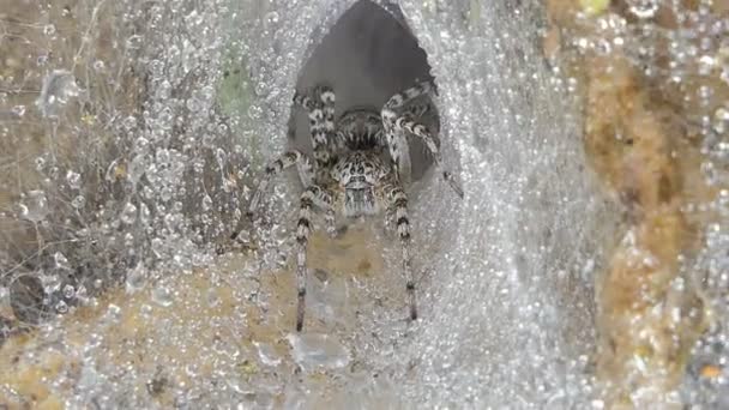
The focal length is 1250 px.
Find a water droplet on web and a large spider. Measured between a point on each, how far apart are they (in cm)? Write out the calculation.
Water droplet on web: pixel (318, 351), depth ≈ 9.5 cm
Large spider: pixel (355, 170), depth ≈ 11.3 cm
Gap across the image ≈ 1.4 cm
Depth gap = 11.3 − 9.5 = 1.8 cm
Distance = √(gap across the image² + depth gap²) = √(1.4² + 1.8²) = 2.3 cm
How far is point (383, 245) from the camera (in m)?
0.107
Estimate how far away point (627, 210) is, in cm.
8.1
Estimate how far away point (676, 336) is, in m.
0.080
